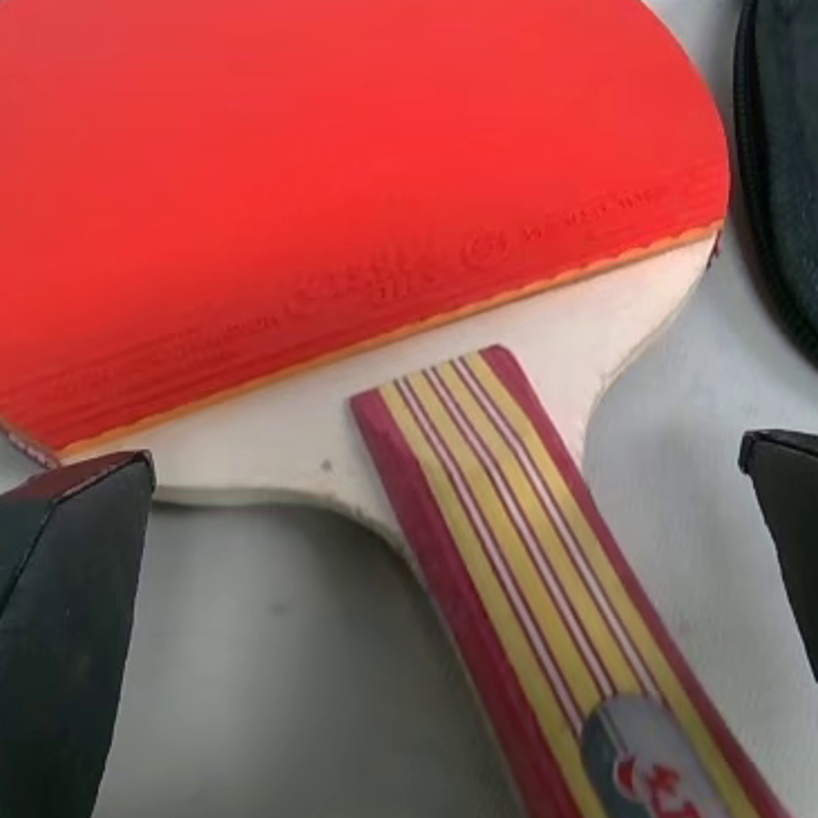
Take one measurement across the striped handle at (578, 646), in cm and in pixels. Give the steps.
Real size ~ 2.2 cm
Opposite edges: (485, 703), (650, 603)
Size in the image = sqrt((650 - 485)**2 + (703 - 603)**2) = 193 px
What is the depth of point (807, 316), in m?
0.135
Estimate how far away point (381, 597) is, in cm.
11.8
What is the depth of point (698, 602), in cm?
11.5
